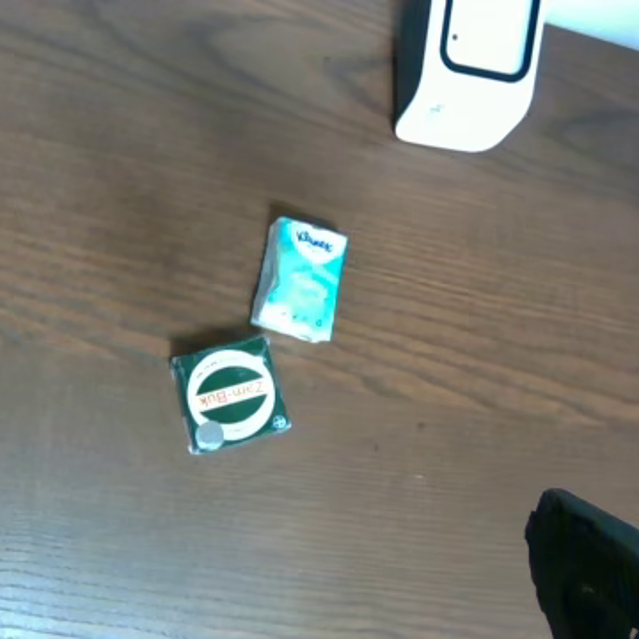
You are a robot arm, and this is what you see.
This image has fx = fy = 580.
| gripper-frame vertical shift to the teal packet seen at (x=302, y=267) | 64 millimeters down |
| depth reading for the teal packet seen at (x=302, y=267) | 381 millimeters |
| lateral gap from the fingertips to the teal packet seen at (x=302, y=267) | 37 millimeters right |
